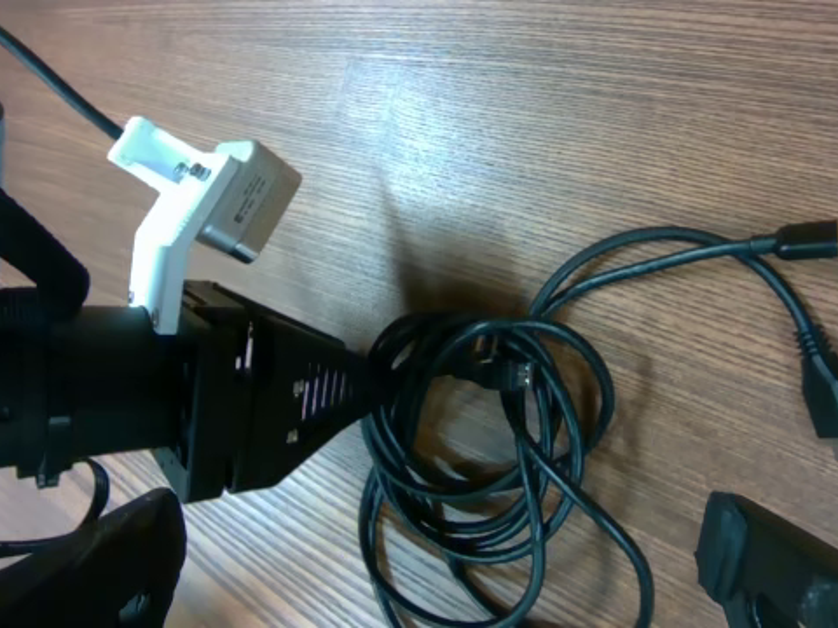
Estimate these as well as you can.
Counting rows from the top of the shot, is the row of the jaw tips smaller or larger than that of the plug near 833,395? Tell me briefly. The row number is larger for the jaw tips.
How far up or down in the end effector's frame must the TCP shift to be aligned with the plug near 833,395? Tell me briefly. It's 1.7 inches down in the gripper's frame.
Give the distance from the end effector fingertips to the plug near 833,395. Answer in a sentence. From the fingertips, the distance to the plug near 833,395 comes to 7.2 inches.
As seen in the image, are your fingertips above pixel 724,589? Yes.
